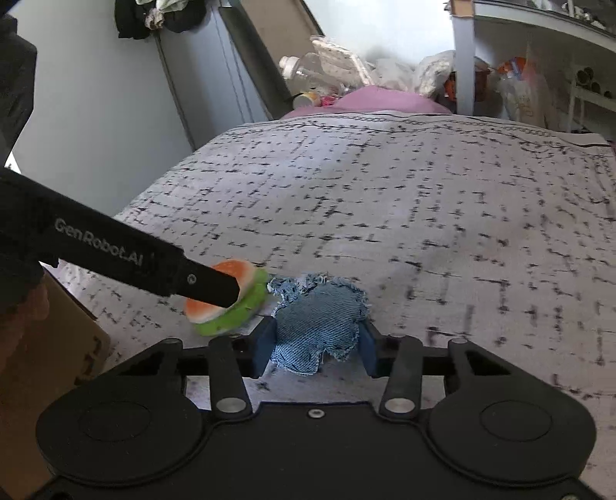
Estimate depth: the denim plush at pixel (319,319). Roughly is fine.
About 13 cm.
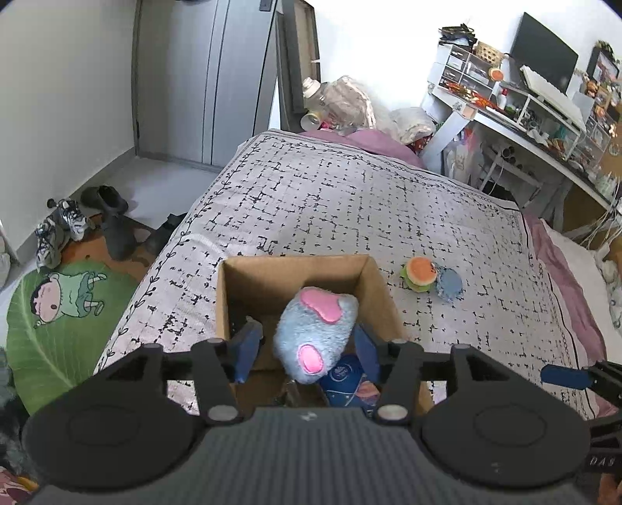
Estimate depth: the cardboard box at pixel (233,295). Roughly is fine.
About 30 cm.
